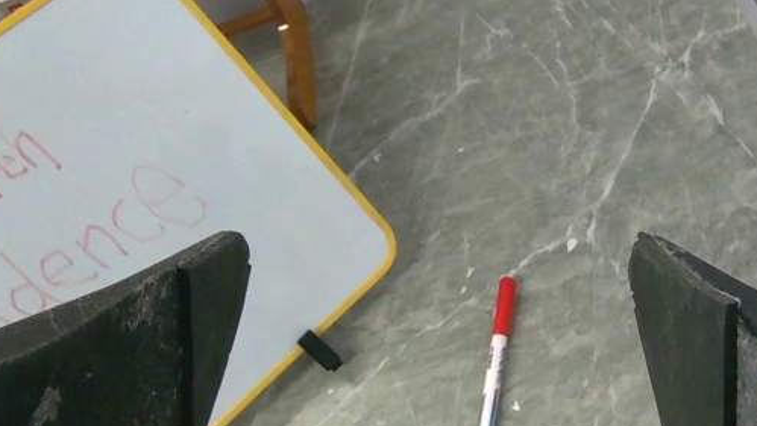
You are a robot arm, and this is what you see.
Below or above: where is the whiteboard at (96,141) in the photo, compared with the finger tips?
above
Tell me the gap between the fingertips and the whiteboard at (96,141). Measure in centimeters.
34.3 cm
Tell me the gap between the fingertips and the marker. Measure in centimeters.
32.3 cm
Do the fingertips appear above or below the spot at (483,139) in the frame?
below
